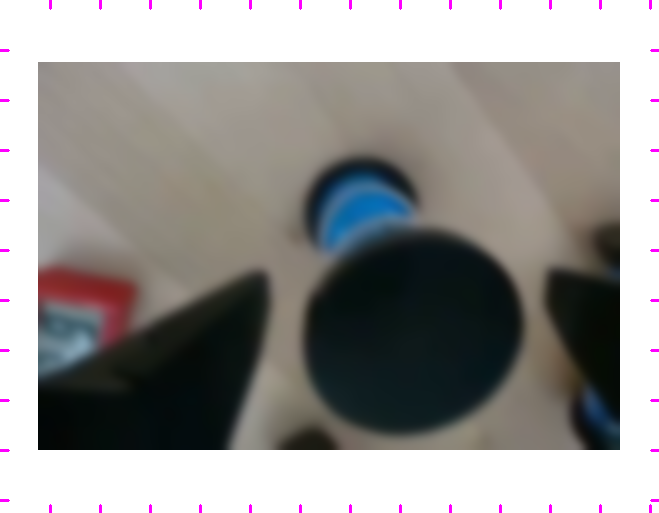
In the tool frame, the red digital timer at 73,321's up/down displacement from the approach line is 4.0 cm down.
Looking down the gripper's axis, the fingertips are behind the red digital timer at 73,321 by 4.5 cm.
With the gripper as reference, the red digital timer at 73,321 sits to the left.
